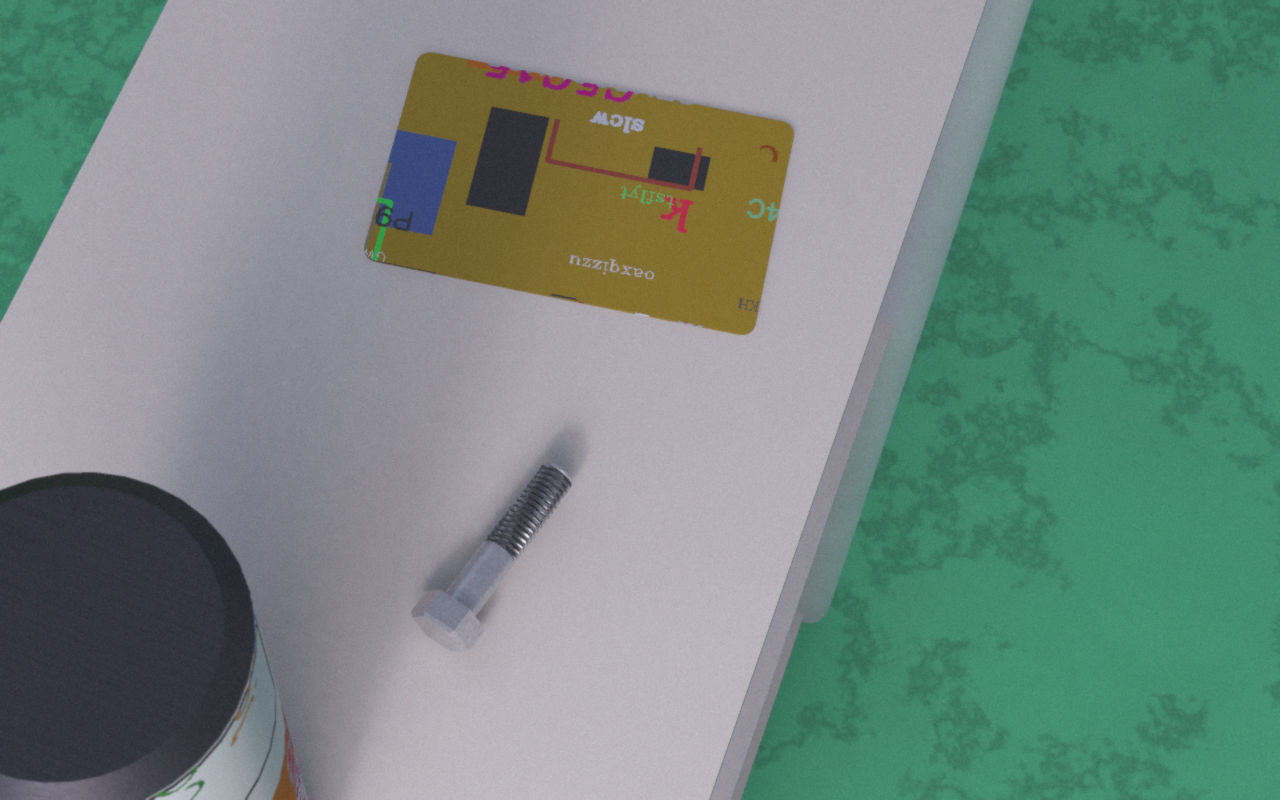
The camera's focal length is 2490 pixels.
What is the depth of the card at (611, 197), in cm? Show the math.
Physical size ≈ 8.6 cm
Edges: (390, 154), (774, 230)
Apparent size = √((774 - 390)² + (230 - 154)²) = 391 px
Distance = focal length · physical size / apparent size = 2490 · 8.6 / 391 = 54.8 cm
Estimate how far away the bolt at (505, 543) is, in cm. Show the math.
Physical size ≈ 4.4 cm
Edges: (434, 639), (561, 469)
Apparent size = √((561 - 434)² + (639 - 469)²) = 212 px
Distance = focal length · physical size / apparent size = 2490 · 4.4 / 212 = 51.7 cm
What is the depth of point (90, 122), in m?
1.239
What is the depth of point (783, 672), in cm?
112.3
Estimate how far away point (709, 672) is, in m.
0.499
